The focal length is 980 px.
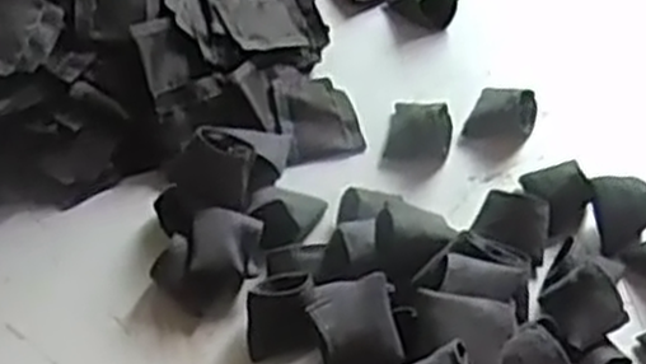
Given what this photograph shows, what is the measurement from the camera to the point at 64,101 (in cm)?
54.4

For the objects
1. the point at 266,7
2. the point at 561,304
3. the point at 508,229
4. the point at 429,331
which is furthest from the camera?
the point at 266,7

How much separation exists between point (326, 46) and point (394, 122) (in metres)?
0.075

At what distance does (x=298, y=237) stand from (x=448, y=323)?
0.134 m

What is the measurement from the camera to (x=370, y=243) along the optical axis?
481 mm

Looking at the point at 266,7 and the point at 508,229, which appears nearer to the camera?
the point at 508,229

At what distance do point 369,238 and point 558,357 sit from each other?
0.367 feet

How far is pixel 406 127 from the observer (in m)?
0.578

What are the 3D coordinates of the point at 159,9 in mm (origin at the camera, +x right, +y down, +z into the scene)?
(-93, -99, 573)

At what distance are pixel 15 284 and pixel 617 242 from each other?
0.319m

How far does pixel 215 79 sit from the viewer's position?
572mm

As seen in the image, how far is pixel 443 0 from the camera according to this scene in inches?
25.49

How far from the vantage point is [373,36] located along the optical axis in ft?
2.123

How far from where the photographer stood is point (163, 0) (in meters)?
0.576

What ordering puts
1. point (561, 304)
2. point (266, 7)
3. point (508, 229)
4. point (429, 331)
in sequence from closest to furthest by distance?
point (429, 331) → point (561, 304) → point (508, 229) → point (266, 7)

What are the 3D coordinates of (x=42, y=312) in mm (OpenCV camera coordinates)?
(-142, 66, 501)

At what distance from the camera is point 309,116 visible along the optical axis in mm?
583

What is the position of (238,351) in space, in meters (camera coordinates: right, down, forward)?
(-0.042, 0.085, 0.488)

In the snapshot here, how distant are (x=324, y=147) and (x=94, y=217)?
13.7 centimetres

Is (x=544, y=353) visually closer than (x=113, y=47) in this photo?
Yes

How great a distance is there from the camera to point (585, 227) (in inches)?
20.97

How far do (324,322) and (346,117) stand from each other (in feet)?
0.669

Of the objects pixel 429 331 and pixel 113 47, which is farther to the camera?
pixel 113 47
